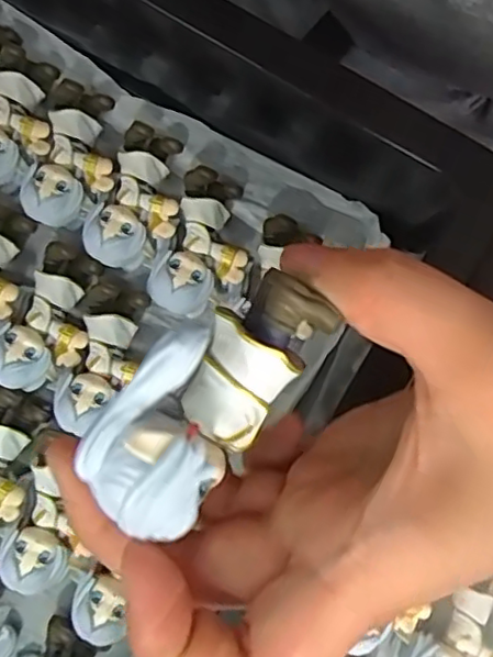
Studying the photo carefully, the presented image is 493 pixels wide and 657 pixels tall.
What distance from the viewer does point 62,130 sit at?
27.8cm

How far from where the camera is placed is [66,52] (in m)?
0.295

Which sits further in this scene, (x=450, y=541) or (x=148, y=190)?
(x=148, y=190)

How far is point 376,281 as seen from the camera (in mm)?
130

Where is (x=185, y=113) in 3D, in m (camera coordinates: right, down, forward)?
(-0.029, -0.102, 0.298)

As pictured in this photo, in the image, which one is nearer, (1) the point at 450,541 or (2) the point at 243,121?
(1) the point at 450,541

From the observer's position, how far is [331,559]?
0.130 metres

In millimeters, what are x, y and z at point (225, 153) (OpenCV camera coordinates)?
(-10, -83, 299)

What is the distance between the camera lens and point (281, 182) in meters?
0.297

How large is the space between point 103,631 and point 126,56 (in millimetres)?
245

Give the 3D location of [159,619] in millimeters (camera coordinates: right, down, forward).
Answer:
(-16, 53, 129)

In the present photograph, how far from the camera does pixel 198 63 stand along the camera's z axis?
0.971 feet

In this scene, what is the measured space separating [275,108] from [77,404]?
0.524 feet

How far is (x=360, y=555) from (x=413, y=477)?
0.018 meters

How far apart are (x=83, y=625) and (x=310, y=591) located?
16.7 cm

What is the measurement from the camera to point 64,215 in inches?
10.96

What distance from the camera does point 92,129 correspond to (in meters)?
0.284

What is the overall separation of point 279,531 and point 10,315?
17.5 centimetres

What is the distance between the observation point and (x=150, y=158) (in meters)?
0.280

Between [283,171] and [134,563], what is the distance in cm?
19.7
